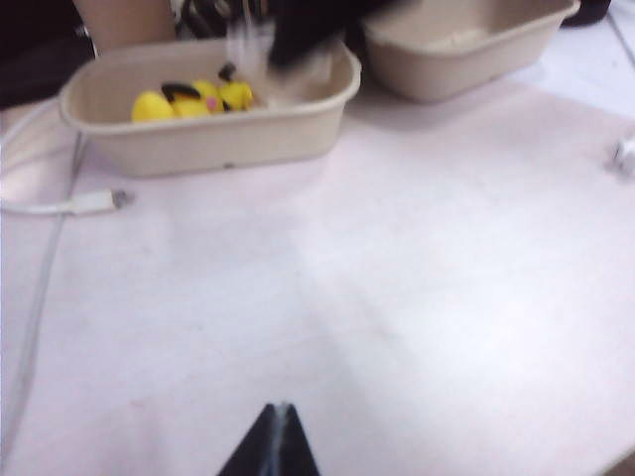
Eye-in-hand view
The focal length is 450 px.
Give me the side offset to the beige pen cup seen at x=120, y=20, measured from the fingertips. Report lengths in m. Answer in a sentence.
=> The arm's lateral step to align the jaws with the beige pen cup seen at x=120, y=20 is 0.137 m left.
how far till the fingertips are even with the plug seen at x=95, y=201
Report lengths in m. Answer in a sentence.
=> Measured along the approach axis, the fingertips are short of the plug seen at x=95, y=201 by 0.183 m.
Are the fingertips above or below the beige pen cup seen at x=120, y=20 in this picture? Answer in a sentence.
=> In the picture, the fingertips are below the beige pen cup seen at x=120, y=20.
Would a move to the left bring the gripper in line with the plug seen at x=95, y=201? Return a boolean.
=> True
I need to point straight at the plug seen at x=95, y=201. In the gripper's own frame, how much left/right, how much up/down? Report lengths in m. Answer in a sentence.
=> Aligning the claw with the plug seen at x=95, y=201 in the end effector's frame takes 0.131 m left and 0.033 m down.
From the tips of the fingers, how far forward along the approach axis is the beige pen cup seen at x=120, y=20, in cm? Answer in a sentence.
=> Looking down the gripper's axis, the fingertips are behind the beige pen cup seen at x=120, y=20 by 28.5 cm.
